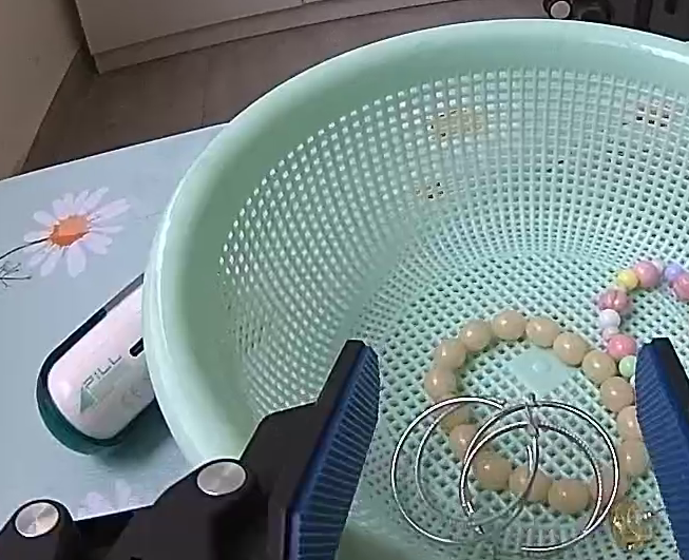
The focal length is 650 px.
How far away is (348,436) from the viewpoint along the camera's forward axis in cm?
10.6

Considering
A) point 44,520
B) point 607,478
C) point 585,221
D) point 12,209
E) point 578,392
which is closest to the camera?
point 44,520

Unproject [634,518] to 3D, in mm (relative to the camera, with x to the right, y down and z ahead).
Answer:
(79, 71, 166)

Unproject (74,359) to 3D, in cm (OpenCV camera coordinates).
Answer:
(-9.2, 2.8, 20.5)

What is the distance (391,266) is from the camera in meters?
0.242

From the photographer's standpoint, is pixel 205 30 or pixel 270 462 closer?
pixel 270 462

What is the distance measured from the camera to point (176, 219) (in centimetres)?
17.2

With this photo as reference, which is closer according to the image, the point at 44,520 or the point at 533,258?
the point at 44,520

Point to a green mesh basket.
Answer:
[172, 290]

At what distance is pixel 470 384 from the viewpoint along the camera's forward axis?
0.211 meters

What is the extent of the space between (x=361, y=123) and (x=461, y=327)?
78 mm

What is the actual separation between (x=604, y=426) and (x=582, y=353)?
26mm

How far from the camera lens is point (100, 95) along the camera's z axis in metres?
1.307

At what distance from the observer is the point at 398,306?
23.9cm

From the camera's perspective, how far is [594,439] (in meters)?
0.187

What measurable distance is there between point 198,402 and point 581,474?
0.375 feet

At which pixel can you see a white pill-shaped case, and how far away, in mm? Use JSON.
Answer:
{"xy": [98, 385], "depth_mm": 200}

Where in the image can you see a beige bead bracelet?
(510, 332)

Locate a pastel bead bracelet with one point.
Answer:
(657, 280)

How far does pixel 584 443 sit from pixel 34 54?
4.069 ft

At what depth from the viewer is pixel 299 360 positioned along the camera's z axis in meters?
0.206
